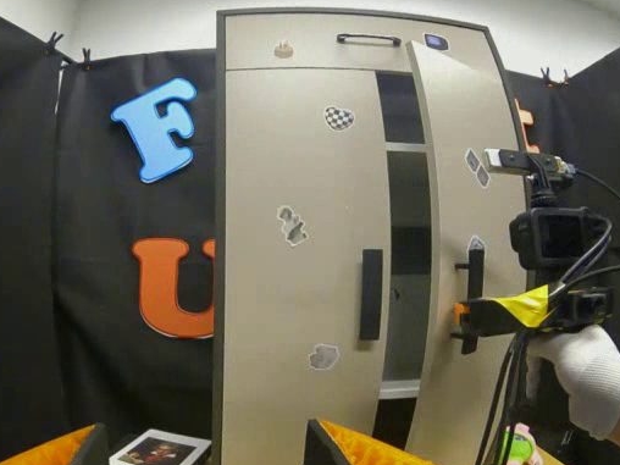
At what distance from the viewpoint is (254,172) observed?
554 mm

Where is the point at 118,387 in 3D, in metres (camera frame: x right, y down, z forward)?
(-0.512, 0.492, 0.907)

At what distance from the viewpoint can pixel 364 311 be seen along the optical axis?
533 mm

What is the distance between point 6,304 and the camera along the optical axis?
67.9cm

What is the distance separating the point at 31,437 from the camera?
66.8 centimetres

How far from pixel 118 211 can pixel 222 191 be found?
568mm

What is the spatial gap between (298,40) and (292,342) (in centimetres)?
54.7

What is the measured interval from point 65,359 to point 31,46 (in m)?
1.019

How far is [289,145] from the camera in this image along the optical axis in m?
0.565

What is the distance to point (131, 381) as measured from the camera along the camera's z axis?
2.998 feet

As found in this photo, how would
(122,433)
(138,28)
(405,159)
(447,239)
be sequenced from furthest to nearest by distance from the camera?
(138,28) > (122,433) > (405,159) > (447,239)

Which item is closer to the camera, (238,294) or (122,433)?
(238,294)

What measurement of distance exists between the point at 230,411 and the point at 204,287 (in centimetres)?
48.3

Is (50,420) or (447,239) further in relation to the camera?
(50,420)

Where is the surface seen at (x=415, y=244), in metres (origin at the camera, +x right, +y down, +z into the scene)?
(0.239, 0.027, 0.857)

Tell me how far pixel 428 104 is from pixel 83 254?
2.986 feet

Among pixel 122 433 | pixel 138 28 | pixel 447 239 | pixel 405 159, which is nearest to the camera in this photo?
pixel 447 239

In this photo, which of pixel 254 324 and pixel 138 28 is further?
pixel 138 28

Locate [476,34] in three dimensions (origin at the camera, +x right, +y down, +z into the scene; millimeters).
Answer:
(348, -427, 616)

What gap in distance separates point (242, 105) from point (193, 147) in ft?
1.637

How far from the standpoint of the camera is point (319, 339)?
55.5cm

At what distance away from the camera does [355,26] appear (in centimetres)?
59.8

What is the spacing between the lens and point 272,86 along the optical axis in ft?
1.879
